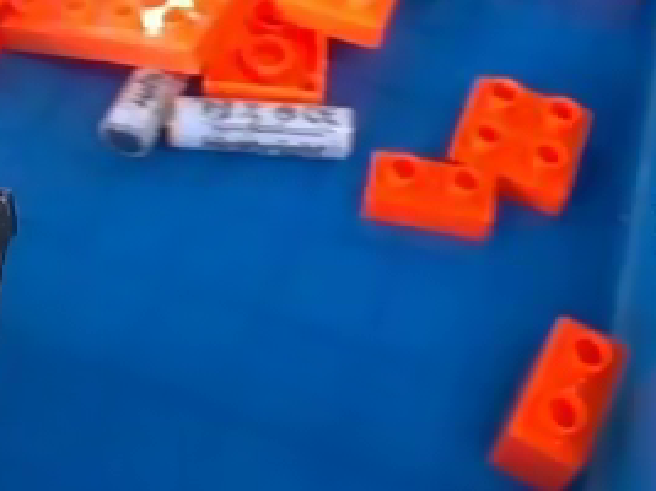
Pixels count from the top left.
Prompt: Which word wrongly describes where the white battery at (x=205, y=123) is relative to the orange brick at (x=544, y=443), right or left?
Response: Right.

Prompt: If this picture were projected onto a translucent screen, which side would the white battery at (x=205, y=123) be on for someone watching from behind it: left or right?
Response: Right.

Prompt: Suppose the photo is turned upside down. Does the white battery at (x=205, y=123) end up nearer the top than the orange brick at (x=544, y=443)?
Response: No.

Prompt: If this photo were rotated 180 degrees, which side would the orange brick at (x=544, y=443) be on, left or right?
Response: Left.

